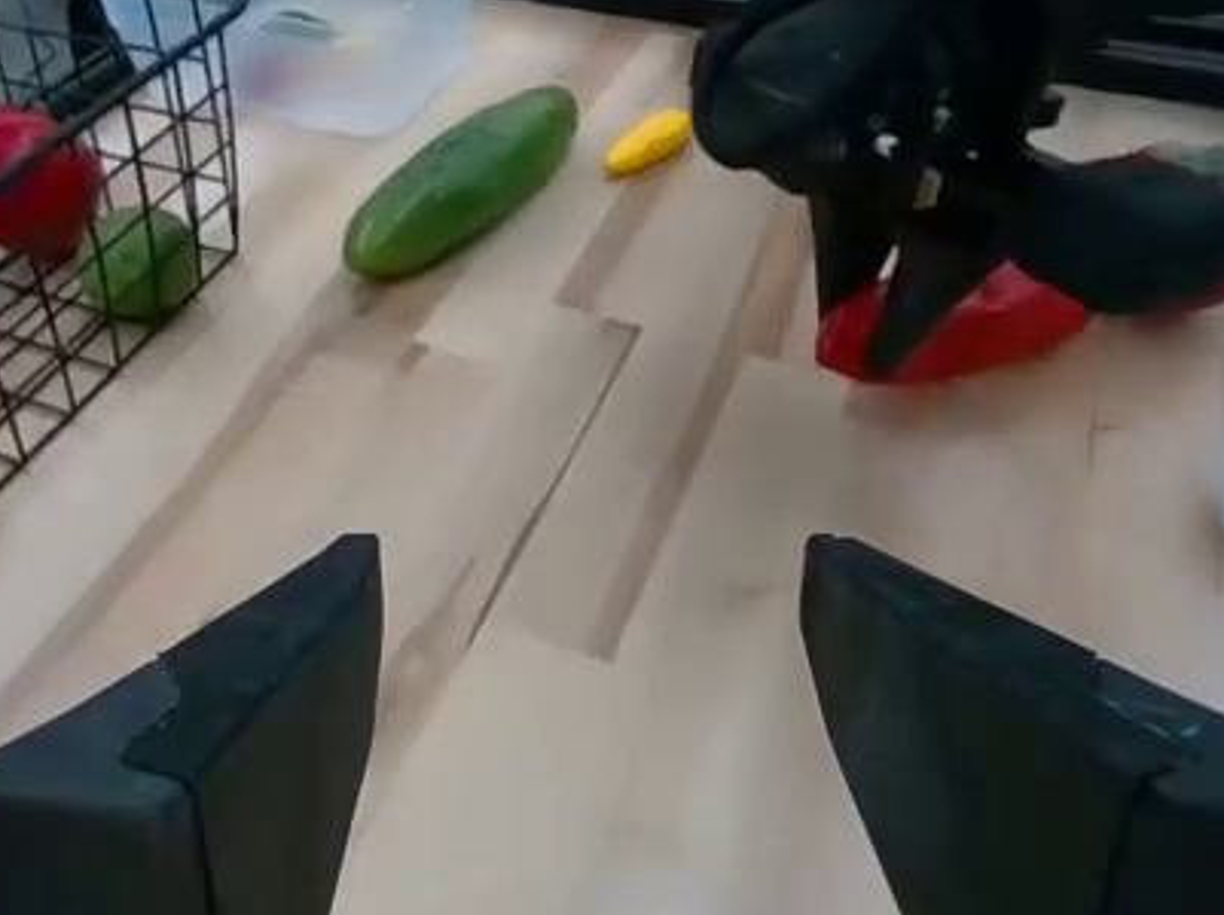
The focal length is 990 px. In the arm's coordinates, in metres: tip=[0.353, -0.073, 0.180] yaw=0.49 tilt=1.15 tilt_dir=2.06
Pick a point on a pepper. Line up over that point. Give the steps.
Pepper: pixel (999, 327)
Spot straight below the gripper: below the image
Offset right in the image ≈ 0.178 m
Offset up in the image ≈ 0.227 m
Image right, in the arm's axes = (cos(yaw), sin(yaw)) = (cos(0.49), sin(0.49)) = (0.882, 0.471)
Image up, in the arm's axes = (-sin(yaw), cos(yaw)) = (-0.471, 0.882)
Move = offset right × image right + offset up × image up = 0.178 × (0.882, 0.471) + 0.227 × (-0.471, 0.882) = (0.050, 0.284) m
Goal = tip + move = (0.353, -0.073) + (0.050, 0.284) = (0.403, 0.211) m
Length of the move = √(0.050² + 0.284²) = 0.288 m
Lined up to begin with (within 0.02 m)? 0.288 ≥ 0.02, so no
